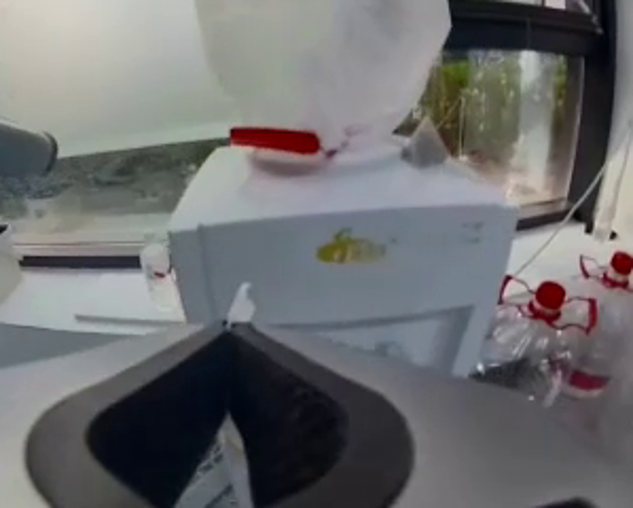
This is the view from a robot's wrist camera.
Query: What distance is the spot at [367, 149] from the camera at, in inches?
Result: 11.6
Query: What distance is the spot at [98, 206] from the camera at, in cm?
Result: 93.7
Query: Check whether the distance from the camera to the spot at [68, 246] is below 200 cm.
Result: Yes.
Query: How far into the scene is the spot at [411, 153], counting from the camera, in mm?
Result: 316
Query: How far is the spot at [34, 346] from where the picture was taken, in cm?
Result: 68.9
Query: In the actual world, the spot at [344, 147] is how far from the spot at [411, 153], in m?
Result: 0.082
